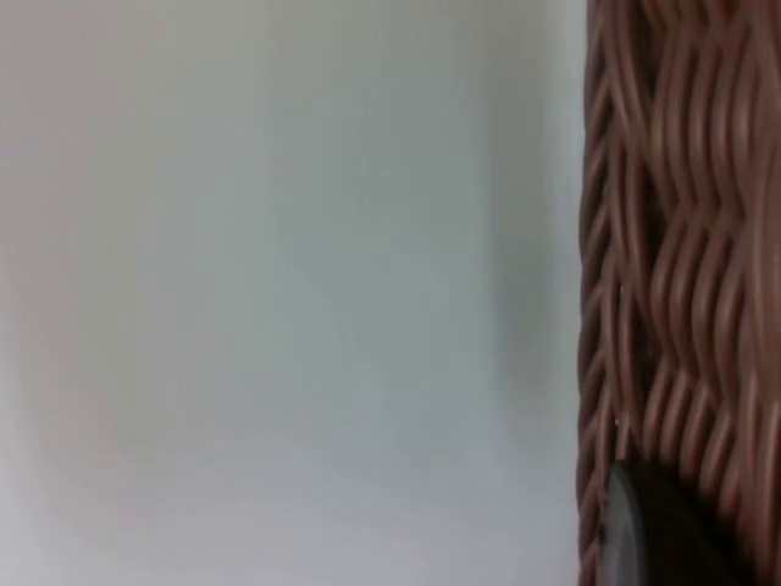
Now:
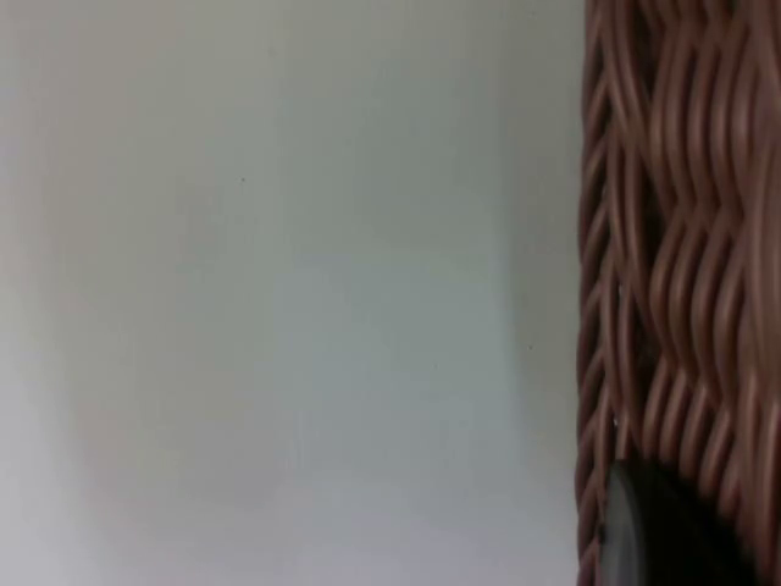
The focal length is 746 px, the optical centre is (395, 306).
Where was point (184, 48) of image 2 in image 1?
[144, 129]
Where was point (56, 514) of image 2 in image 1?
[32, 569]
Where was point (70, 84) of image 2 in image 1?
[36, 168]
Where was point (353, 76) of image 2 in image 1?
[305, 147]
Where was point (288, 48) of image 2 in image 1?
[243, 125]
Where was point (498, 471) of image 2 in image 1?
[454, 507]
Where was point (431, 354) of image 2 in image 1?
[387, 401]
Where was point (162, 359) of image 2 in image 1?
[129, 419]
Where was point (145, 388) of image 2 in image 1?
[114, 447]
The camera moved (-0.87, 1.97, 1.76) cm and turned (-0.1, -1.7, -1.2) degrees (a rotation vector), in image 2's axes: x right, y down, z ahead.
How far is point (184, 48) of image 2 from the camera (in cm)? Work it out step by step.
In image 1: (144, 129)
Lens distortion: small
Corrected for the turn = (144, 129) rotated by (0.1, 1.7, 1.2) degrees = (172, 124)
Shift in y = 124 - 48 = 76 px
Pixels from centre = 124 - 306 = -182 px
Depth = (focal length * move down - pixels from centre * move ahead) / shift = (746 * 1.97 - (-182) * 1.76) / 76 = (1469.62 - (-320.32)) / 76 = 1789.94 / 76 = 23.6 cm
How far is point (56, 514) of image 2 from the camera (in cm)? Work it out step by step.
In image 1: (32, 569)
Lens distortion: small
Corrected for the turn = (32, 569) rotated by (0.1, 1.7, 1.2) degrees = (54, 557)
Shift in y = 557 - 514 = 43 px
Pixels from centre = 557 - 306 = 251 px
Depth = (focal length * move down - pixels from centre * move ahead) / shift = (746 * 1.97 - 251 * 1.76) / 43 = (1469.62 - 441.76) / 43 = 1027.86 / 43 = 23.9 cm
